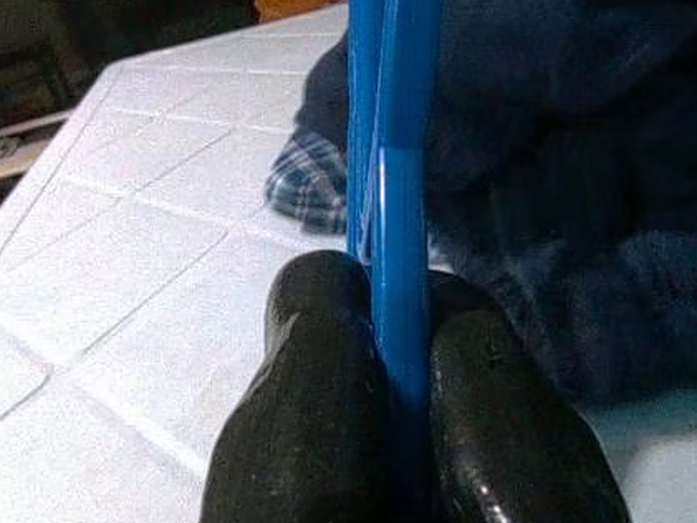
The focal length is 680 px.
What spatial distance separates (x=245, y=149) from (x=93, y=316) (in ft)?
0.63

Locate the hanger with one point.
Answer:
(391,108)

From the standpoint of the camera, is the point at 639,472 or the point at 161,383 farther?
the point at 161,383

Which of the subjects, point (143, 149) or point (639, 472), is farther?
point (143, 149)

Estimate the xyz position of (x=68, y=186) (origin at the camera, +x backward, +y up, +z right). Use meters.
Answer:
(-0.472, 0.053, -0.197)

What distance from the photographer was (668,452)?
0.18 metres

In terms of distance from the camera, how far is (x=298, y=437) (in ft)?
0.20

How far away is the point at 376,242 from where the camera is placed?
7.7 centimetres

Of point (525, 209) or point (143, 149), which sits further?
point (143, 149)

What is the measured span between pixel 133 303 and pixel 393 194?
0.26m

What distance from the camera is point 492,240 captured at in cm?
23.2

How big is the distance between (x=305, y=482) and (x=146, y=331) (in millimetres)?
246

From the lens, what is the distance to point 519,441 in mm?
61

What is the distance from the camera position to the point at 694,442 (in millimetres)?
184

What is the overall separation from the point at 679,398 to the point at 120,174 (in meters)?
0.39

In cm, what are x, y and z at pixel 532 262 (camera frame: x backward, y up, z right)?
(-21.5, 0.0, 5.8)

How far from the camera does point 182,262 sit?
33.9cm

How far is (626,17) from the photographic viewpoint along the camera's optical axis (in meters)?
0.19
